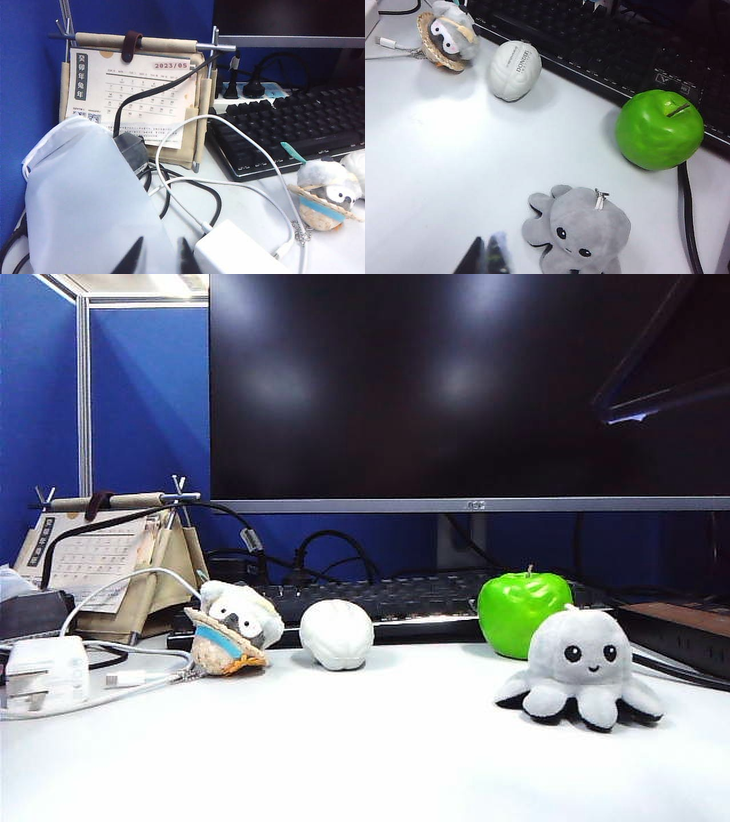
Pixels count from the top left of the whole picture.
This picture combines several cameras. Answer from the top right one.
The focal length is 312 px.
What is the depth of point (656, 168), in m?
0.32
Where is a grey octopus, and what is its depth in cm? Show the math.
Position in the image: (577, 234)
Endpoints: (521, 230), (627, 241)
Span in pixels = sqrt((627 - 521)**2 + (241 - 230)**2) = 107 px
Actual span ~ 8.5 cm
Distance = focal length * actual span / span in pixels = 312 * 8.5 / 107 = 24.8 cm
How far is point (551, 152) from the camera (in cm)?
32.9
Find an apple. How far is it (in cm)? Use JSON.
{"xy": [659, 129], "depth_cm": 29.4}
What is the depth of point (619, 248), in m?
0.23
